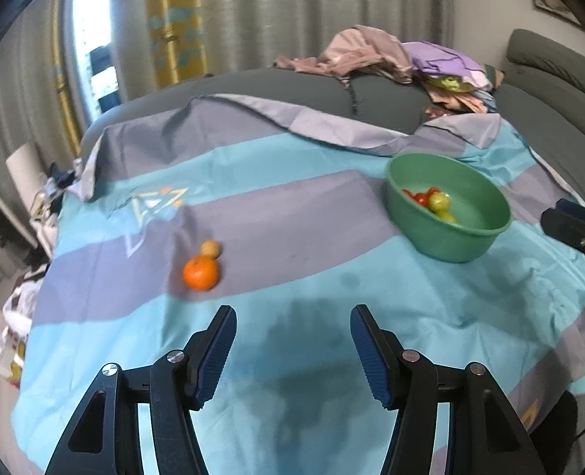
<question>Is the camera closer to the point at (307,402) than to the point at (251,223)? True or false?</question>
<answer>True.</answer>
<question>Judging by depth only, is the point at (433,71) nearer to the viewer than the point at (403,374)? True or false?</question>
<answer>False.</answer>
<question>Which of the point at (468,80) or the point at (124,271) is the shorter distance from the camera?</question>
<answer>The point at (124,271).</answer>
